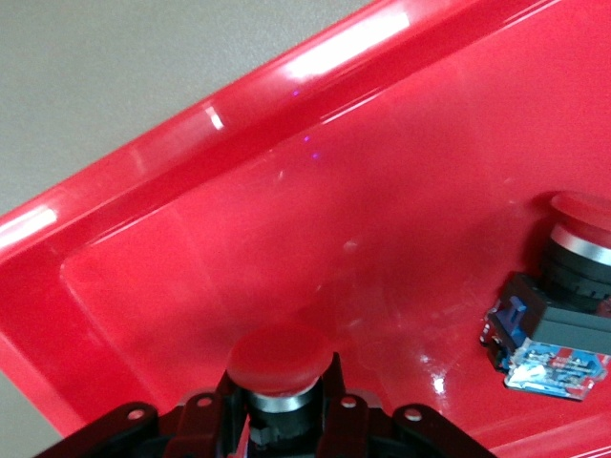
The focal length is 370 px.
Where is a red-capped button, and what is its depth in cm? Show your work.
Location: (277, 360)
Edge pixels: (229, 359), (331, 359)
Size in pixels = 331 - 229 = 102 px
True size ≈ 3.7 cm
Distance = focal length * true size / size in pixels = 370 * 3.7 / 102 = 13.4 cm
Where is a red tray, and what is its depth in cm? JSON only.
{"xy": [355, 193], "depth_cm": 15.2}
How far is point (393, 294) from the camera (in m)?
0.167
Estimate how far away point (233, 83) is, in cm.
12.1
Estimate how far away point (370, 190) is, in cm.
15.2
